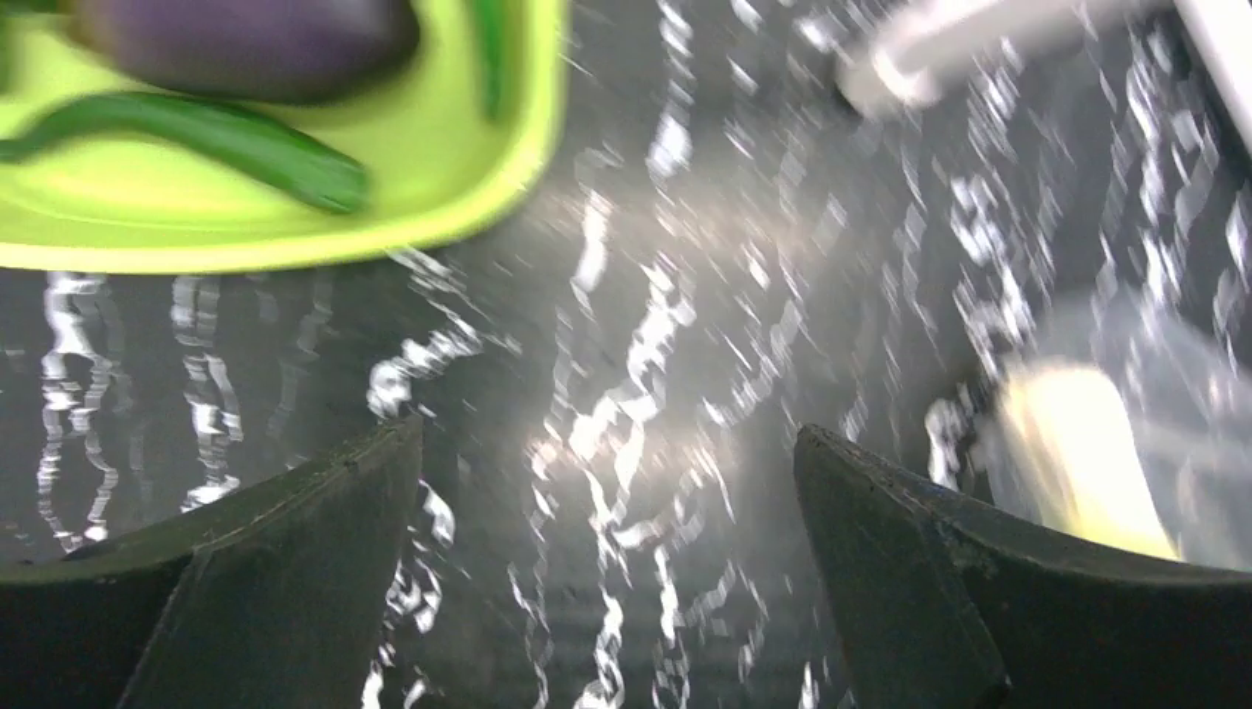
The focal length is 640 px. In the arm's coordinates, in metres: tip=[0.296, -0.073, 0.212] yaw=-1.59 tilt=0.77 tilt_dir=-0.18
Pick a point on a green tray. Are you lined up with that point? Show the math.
Green tray: at (118, 206)
Where the gripper would land, going straight down: (552, 351)
Error right in the picture ≈ -0.202 m
Error up in the picture ≈ 0.072 m
Picture right, in the arm's axes = (cos(yaw), sin(yaw)) = (cos(-1.59), sin(-1.59)) = (-0.019, -1.000)
Picture up, in the arm's axes = (-sin(yaw), cos(yaw)) = (1.000, -0.019)
Move = error right × picture right + error up × picture up = -0.202 × (-0.019, -1.000) + 0.072 × (1.000, -0.019) = (0.076, 0.201) m
Target = tip + move = (0.296, -0.073) + (0.076, 0.201) = (0.372, 0.128) m
Length of the move = √(0.076² + 0.201²) = 0.215 m
Lined up (within 0.02 m)? 0.215 ≥ 0.02, so no
